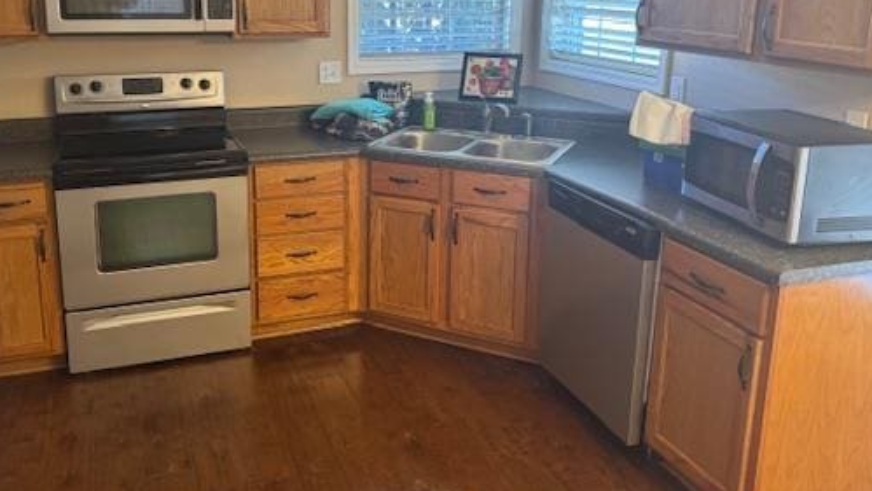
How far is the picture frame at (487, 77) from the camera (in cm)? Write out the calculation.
Edge pixels: (460, 76), (521, 76)
True size ≈ 30.9 cm
Apparent size = 521 − 460 = 61 px
Focal length ≈ 760 px
Distance from the camera = focal length × true size / apparent size = 760 × 30.9 / 61 = 385.0 cm
